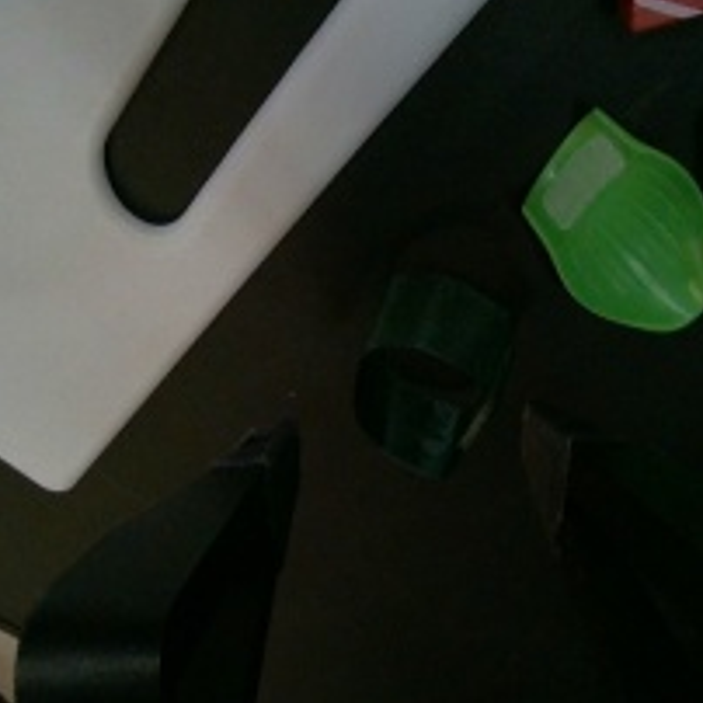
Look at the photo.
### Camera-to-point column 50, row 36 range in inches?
Approx. 5.0 inches.

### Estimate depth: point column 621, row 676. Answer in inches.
Approx. 3.9 inches.

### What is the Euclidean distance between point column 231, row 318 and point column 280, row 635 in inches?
Approx. 5.2 inches.

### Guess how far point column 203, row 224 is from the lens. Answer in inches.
Approx. 5.7 inches.

